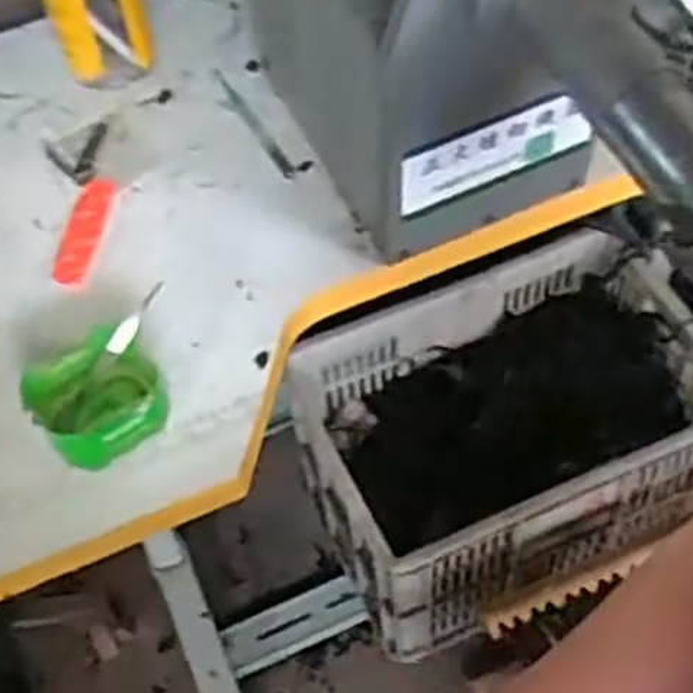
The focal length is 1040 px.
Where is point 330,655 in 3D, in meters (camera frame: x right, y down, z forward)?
(-0.024, 0.463, 1.518)

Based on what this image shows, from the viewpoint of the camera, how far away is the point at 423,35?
0.707 m

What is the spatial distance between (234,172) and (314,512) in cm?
80.6

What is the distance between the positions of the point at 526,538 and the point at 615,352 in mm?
339

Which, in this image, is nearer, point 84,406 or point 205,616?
point 84,406

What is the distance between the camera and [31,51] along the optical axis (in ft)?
3.447

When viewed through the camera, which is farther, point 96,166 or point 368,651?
point 368,651

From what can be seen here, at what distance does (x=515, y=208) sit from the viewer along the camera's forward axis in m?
0.928

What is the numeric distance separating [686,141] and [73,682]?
123.9 centimetres

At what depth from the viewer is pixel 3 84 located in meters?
1.026

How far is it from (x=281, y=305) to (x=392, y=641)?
770 mm

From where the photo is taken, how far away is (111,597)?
4.699ft

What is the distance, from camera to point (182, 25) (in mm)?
1096

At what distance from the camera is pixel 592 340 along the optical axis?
4.992 ft

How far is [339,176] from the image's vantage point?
0.928m

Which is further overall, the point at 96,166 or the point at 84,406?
the point at 96,166

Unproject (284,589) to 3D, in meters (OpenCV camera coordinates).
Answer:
(-0.097, 0.373, 1.570)

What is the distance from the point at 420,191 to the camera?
834mm

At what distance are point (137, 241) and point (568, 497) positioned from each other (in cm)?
64.3

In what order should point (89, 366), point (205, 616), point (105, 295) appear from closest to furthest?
point (89, 366) < point (105, 295) < point (205, 616)

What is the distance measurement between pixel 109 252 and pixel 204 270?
0.088 metres

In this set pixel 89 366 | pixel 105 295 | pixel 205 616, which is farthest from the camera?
pixel 205 616

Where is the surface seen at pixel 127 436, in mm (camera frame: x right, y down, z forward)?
(-162, 67, 764)
